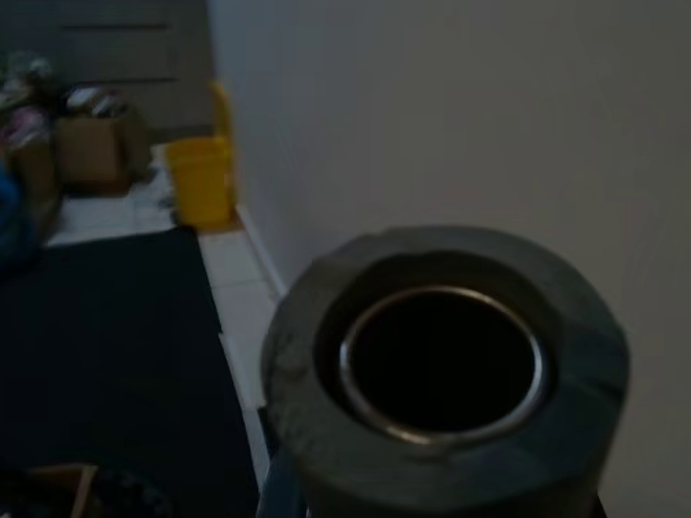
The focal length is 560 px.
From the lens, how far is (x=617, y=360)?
80 millimetres

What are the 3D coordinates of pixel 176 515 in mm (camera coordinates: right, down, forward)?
(-294, 449, 979)

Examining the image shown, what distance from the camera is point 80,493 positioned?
0.820 meters

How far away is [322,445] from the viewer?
0.246 ft

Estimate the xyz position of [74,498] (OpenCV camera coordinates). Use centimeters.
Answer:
(-41.1, 36.3, 85.6)

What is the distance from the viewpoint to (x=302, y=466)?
76mm

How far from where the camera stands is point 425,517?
0.070 meters

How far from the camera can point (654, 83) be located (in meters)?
0.338

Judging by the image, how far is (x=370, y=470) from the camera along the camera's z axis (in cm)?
7.2

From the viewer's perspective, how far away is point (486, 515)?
2.76 inches

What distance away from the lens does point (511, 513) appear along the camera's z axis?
0.071 meters

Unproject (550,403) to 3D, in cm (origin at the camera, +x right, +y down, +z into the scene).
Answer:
(2.8, 2.0, 7.7)
